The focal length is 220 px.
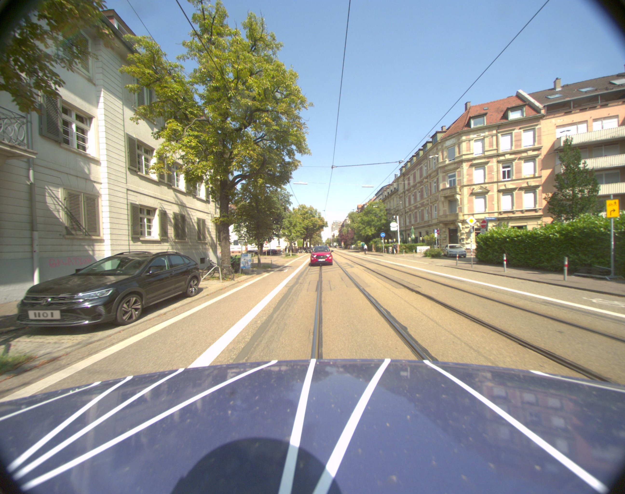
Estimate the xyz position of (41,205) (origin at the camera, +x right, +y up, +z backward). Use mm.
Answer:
(-9172, 1469, -7382)

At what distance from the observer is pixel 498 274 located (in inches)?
459

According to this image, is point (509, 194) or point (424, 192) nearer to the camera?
point (509, 194)

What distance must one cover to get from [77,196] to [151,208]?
11.1 ft

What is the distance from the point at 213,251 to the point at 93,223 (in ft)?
30.8

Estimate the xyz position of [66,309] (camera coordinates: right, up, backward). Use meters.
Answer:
(-4.43, -1.08, -3.93)

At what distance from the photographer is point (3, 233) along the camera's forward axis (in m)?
6.47

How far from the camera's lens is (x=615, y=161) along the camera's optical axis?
21987mm

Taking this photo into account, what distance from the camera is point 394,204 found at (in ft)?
166

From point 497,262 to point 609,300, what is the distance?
7.55m

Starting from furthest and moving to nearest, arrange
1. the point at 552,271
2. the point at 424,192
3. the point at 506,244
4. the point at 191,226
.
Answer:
the point at 424,192 > the point at 191,226 > the point at 506,244 > the point at 552,271

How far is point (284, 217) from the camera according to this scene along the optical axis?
140 ft

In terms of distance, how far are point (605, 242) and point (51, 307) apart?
639 inches

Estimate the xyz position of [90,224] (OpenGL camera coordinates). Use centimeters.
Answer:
(-907, 100, -893)

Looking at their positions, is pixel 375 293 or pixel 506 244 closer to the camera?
pixel 375 293

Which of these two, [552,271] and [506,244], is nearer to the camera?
[552,271]

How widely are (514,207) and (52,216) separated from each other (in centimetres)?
3806

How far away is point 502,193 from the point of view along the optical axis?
1043 inches

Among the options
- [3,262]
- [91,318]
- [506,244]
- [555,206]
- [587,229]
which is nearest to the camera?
[91,318]

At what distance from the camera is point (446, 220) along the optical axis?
28.9 m

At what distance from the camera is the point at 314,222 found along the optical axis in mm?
52400

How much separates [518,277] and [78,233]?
19.1 meters

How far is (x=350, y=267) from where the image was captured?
17190 millimetres
